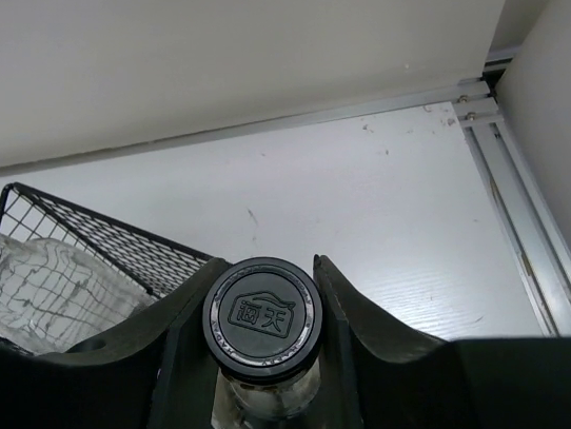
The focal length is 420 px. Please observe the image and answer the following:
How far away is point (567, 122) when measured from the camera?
43.0 cm

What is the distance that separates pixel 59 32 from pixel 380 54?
1.168 feet

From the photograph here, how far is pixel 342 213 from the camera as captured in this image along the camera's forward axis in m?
0.462

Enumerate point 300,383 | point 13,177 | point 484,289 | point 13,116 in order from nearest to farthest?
point 300,383, point 484,289, point 13,116, point 13,177

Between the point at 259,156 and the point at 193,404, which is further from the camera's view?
the point at 259,156

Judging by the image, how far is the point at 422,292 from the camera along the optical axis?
409mm

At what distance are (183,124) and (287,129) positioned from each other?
0.141 m

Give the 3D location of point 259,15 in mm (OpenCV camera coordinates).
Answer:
(-27, -210, 436)

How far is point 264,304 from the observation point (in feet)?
0.351

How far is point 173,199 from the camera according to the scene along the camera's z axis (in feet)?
1.666

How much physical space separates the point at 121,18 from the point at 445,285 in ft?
1.387

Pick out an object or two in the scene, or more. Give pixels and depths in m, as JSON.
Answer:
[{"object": "pale metal rail", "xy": [532, 239], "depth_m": 0.431}]

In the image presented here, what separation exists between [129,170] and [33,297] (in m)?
0.381

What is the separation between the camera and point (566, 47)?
0.425 metres

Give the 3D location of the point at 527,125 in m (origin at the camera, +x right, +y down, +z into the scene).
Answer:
(0.290, -0.106, 0.494)

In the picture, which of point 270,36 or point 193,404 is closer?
point 193,404

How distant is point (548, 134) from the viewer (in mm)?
461

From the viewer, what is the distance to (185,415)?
0.087 metres
